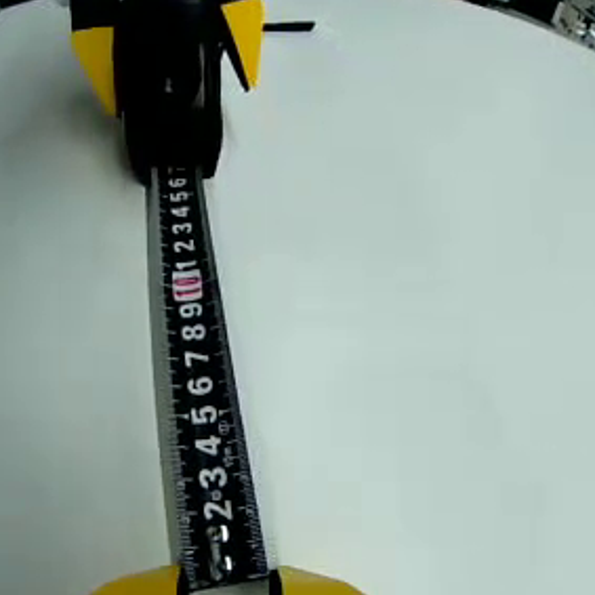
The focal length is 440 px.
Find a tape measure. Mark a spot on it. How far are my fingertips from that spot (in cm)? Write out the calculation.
Where the fingertips would meet: pixel (248, 565), depth ≈ 12.5 cm
Tape measure: pixel (207, 453), depth ≈ 13.2 cm
Ahead = object depth - fingertip depth = 13.2 - 12.5 = 0.7 cm
Right of the fingertips ≈ -1.2 cm
Down from the fingertips ≈ -3.5 cm
Total distance = √(ahead² + right² + down²) = √(0.7² + (-1.2)² + (-3.5)²) = 3.8 cm
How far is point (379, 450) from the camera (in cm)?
14.4
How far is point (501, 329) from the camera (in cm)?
16.7
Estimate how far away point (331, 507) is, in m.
0.135
